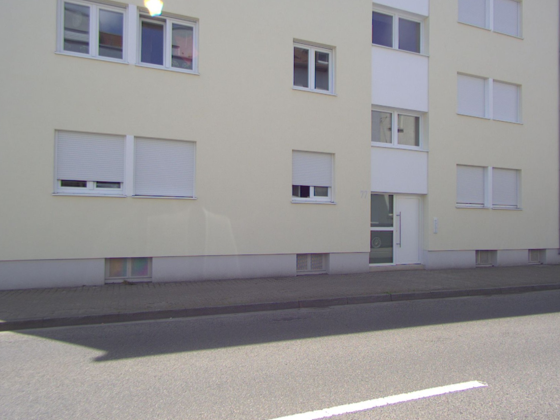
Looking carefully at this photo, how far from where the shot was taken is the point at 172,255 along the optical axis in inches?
312

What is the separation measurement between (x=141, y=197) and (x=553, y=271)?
414 inches

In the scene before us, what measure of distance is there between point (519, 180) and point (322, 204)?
25.1 ft

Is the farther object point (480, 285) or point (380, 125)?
point (380, 125)

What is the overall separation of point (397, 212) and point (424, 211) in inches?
34.4

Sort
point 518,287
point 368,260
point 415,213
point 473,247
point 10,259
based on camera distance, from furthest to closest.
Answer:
1. point 473,247
2. point 415,213
3. point 368,260
4. point 518,287
5. point 10,259

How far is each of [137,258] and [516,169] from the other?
1231cm

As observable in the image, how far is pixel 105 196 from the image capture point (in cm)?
735

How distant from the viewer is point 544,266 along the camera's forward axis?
418 inches

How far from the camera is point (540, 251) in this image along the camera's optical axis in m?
13.0

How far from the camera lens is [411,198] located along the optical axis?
36.0 feet

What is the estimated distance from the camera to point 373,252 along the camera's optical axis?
1039cm

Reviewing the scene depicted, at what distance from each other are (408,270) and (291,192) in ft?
11.2

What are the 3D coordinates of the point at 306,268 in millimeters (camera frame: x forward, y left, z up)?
(9027, -647, -1397)

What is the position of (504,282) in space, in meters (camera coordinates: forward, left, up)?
(8.46, -5.10, -1.59)

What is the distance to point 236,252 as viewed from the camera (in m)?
8.54

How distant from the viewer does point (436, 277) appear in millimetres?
8219

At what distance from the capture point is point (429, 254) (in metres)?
11.0

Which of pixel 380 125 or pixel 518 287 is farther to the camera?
pixel 380 125

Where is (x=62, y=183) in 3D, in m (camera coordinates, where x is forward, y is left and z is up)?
(7.02, 4.39, 0.53)

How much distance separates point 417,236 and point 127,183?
8295 millimetres

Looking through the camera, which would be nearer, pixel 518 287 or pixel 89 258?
pixel 89 258

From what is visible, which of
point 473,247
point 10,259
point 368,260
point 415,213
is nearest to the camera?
point 10,259
